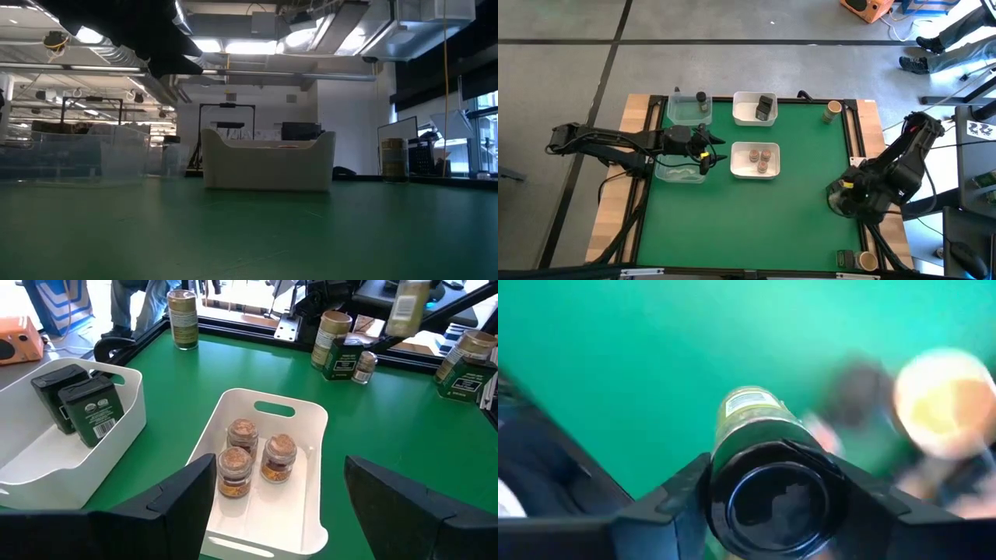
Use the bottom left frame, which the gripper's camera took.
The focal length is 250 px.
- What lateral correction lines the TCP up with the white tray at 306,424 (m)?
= 0.066 to the right
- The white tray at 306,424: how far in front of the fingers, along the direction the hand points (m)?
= 0.231
